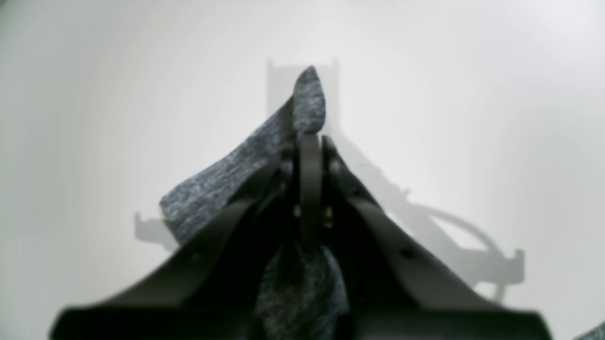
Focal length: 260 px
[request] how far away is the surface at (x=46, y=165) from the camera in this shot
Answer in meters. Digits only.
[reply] 0.159
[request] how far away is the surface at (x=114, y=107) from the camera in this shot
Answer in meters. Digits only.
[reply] 0.155
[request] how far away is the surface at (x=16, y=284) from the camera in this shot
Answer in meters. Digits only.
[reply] 0.154
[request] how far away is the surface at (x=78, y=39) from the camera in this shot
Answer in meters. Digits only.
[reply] 0.157
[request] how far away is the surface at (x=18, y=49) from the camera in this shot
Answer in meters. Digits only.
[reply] 0.159
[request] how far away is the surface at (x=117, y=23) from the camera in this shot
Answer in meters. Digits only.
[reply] 0.155
